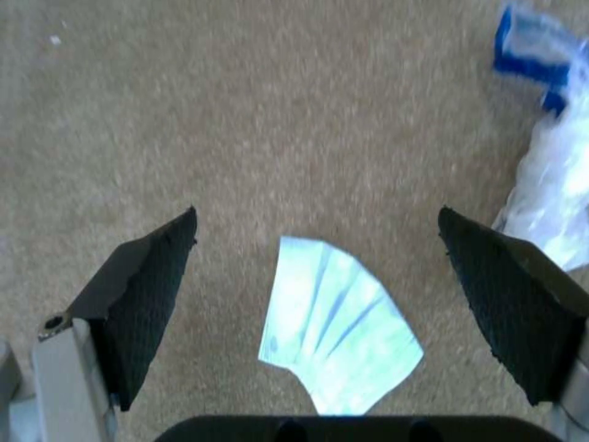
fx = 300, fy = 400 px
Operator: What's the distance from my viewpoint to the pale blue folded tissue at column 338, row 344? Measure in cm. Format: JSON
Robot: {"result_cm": 21.6}
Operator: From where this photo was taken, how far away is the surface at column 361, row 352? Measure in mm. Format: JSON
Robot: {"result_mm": 213}
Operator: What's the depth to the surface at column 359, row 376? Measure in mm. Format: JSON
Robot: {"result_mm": 210}
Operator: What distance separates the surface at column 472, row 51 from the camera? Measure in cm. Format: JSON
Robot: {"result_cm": 26.1}
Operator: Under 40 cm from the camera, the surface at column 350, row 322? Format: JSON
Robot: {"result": true}
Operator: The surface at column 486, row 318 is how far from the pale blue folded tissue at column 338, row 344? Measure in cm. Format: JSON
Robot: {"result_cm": 13.1}
